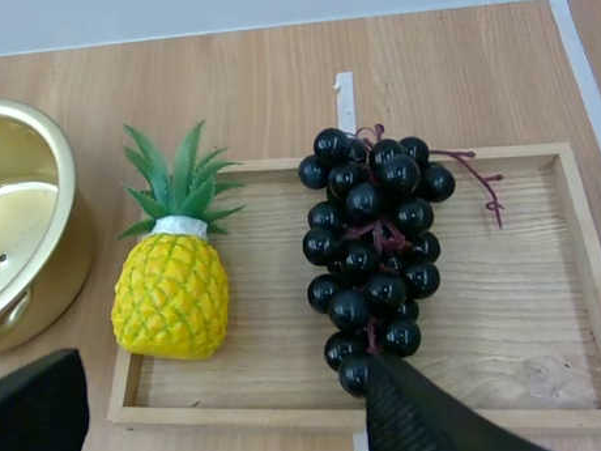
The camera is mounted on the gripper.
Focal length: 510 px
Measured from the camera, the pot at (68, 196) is 26.9 cm away.
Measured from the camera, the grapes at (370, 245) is 26.9 cm away.
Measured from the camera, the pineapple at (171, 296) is 24.1 cm away.
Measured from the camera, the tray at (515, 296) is 28.0 cm away.
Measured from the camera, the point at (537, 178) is 31.1 cm away.
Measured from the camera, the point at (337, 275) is 26.5 cm away.
